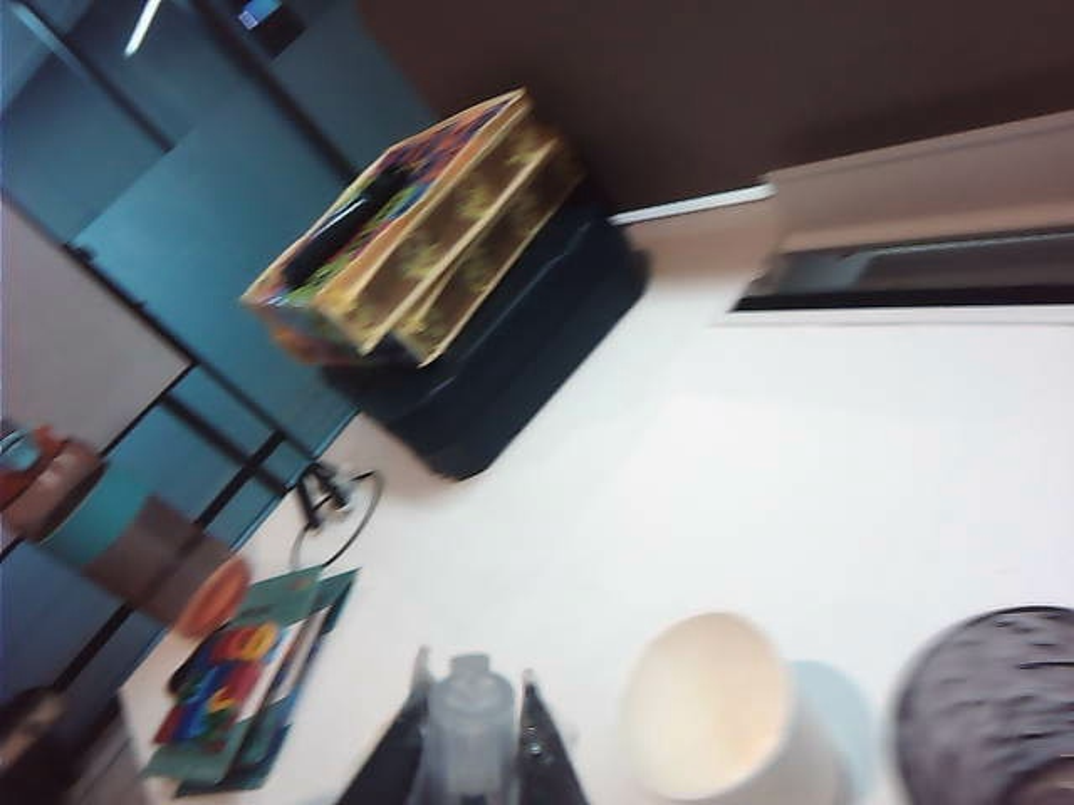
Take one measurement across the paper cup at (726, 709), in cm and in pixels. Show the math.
Physical span ~ 7.1 cm
Endpoints: (623, 709), (808, 709)
Apparent span = 808 - 623 = 185 px
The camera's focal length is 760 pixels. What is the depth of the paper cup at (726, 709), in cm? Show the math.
Distance = focal length * physical span / apparent span = 760 * 7.1 / 185 = 29.2 cm
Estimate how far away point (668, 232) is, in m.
0.778
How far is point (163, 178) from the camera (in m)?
2.764
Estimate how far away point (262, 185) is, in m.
2.948
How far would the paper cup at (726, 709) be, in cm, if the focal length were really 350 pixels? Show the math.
Distance = focal length * physical span / apparent span = 350 * 7.1 / 185 = 13.4 cm
